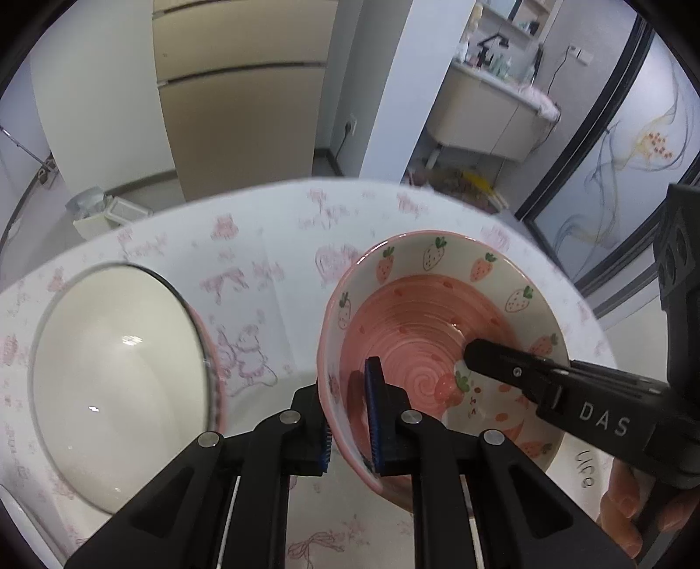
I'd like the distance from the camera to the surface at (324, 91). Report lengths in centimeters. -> 109.1
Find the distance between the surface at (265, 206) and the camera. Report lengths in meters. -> 0.234
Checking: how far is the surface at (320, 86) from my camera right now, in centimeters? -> 65.4
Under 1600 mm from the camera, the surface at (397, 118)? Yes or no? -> Yes
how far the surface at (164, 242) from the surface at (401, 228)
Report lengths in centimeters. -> 22.4
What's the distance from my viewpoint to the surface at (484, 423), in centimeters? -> 12.6
